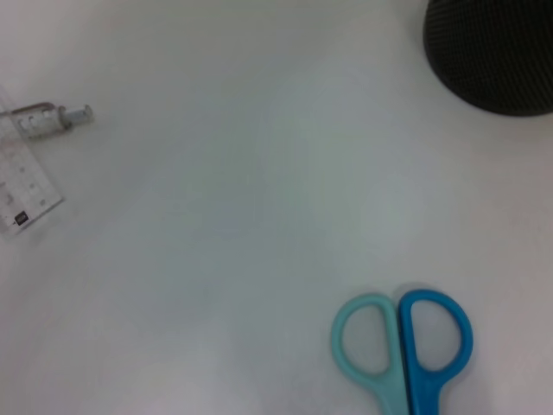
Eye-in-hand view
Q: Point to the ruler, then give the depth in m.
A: (22, 185), 0.223 m
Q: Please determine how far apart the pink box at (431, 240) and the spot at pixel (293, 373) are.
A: not in the image
